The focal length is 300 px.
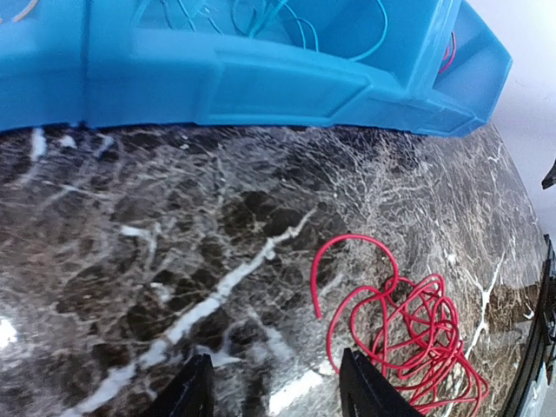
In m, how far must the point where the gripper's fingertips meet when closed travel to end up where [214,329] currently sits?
0.029

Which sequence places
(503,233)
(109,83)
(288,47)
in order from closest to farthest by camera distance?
(109,83) → (288,47) → (503,233)

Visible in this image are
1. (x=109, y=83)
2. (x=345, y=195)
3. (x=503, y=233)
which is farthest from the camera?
(x=503, y=233)

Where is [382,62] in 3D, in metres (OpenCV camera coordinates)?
(0.060, -0.079, 0.139)

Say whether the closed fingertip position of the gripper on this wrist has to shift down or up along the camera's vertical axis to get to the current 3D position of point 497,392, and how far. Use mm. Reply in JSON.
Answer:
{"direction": "down", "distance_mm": 111}

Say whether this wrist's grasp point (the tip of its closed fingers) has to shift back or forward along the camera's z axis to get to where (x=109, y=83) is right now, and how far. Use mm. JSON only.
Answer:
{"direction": "back", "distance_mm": 20}

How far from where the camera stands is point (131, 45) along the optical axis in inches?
2.60

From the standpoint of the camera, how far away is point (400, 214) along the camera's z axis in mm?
185

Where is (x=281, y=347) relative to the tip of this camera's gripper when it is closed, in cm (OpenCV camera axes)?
(0.2, 0.3, 2.3)

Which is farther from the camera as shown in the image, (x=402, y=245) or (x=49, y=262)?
(x=402, y=245)

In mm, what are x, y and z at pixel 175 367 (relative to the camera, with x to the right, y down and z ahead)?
(-34, 57, 94)

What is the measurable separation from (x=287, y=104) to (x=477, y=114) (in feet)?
0.665

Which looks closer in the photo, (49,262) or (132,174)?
(49,262)

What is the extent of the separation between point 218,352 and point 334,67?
121 mm

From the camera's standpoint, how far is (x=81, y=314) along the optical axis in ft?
0.278

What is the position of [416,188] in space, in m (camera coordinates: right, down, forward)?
(0.110, -0.016, 0.207)

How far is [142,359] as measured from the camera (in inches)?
3.51

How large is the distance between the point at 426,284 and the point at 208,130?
0.490 ft

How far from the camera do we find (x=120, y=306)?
0.093m

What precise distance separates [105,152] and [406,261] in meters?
0.174

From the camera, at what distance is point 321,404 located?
11.2cm

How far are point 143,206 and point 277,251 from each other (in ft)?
0.198

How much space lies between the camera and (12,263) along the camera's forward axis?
0.254 feet

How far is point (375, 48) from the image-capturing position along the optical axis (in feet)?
0.454

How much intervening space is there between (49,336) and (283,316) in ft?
0.304

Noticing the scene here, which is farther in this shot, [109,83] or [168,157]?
[168,157]

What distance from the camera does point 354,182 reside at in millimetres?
173
